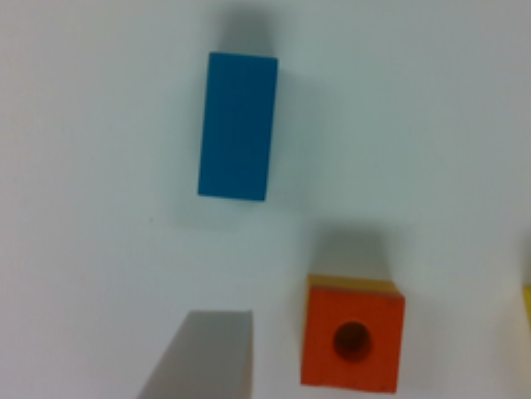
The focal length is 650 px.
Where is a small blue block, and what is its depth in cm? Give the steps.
Location: (242, 80)
Edges: (230, 198), (244, 55)
Span in pixels = sqrt((244 - 230)**2 + (198 - 55)**2) = 144 px
Actual span ~ 6.0 cm
Depth = focal length * actual span / span in pixels = 650 * 6.0 / 144 = 27.1 cm
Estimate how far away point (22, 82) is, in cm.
29.8
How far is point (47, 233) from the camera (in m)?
0.300
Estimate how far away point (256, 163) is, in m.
0.274
